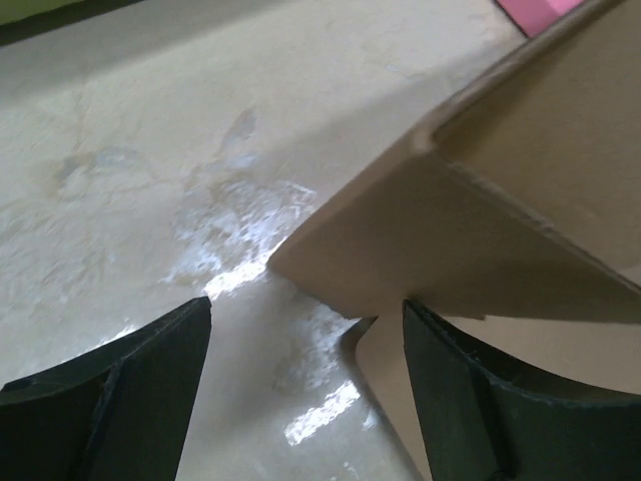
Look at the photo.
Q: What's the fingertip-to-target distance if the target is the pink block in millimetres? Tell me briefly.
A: Right now, the pink block is 300 mm from the gripper tips.
